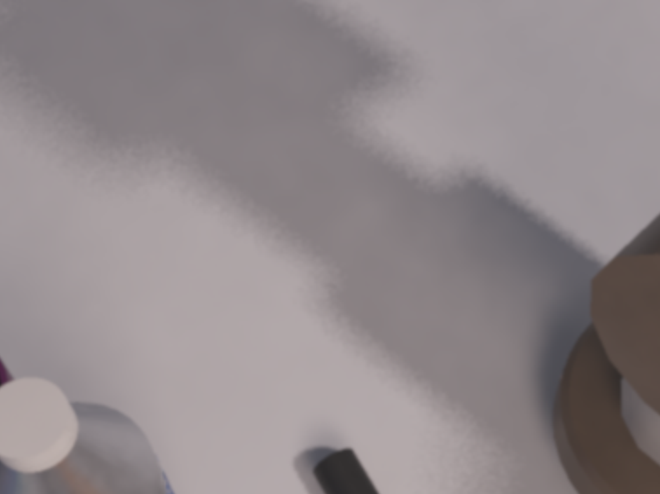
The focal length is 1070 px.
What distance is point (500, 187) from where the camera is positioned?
0.663 m

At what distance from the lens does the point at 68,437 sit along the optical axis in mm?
367

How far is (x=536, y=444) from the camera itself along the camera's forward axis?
0.571 metres

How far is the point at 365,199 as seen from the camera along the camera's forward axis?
2.169 feet

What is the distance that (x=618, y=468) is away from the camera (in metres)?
0.526

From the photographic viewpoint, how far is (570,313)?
24.17 inches

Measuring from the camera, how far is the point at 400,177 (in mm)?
669
